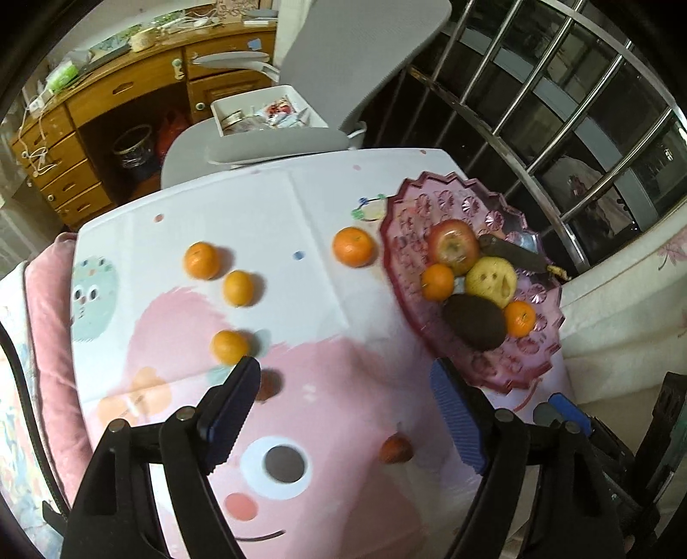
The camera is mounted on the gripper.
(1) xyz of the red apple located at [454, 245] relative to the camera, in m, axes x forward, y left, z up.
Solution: (0.275, -0.127, 0.052)
